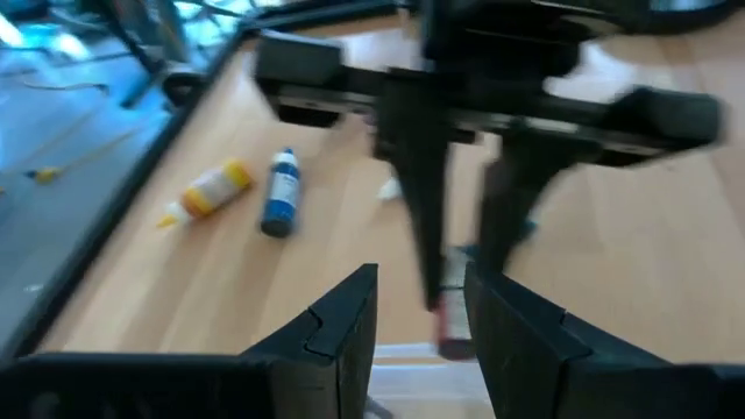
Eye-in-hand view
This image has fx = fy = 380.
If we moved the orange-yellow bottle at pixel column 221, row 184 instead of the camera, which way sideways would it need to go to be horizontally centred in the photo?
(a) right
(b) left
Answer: a
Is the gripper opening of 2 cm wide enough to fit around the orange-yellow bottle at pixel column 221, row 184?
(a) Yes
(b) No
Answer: b
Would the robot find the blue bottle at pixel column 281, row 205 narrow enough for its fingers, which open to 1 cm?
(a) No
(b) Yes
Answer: a
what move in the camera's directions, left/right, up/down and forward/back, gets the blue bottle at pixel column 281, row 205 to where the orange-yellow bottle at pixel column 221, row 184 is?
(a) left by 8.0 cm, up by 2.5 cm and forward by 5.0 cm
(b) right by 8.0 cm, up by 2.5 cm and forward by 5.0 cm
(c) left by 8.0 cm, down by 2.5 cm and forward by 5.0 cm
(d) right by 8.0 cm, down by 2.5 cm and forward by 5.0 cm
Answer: a
